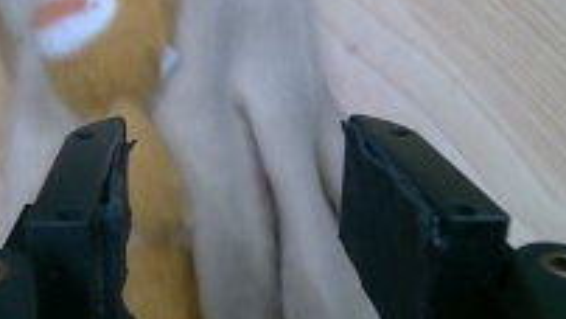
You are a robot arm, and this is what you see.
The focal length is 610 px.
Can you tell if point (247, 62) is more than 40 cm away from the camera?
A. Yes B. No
B
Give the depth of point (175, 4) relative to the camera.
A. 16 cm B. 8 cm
A
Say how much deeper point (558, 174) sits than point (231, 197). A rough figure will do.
4 cm
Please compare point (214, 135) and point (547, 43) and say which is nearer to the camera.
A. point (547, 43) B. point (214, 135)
B
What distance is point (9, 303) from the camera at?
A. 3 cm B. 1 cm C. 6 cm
C
